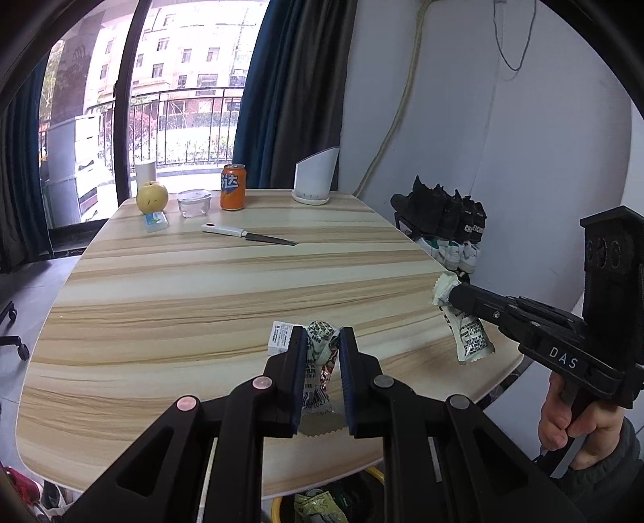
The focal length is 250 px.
Q1. The spot at pixel 387,411 from the spot at pixel 367,395, distance? Measure in cm.
A1. ~0.9 centimetres.

Q2. How much is the distance from the spot at pixel 405,79 to the spot at pixel 524,229? Measure in cm.
A2. ~120.4 centimetres.

Q3. How far is the spot at pixel 287,282 from where the picture was taken? Measure in cm.
A3. ~38.1 centimetres.

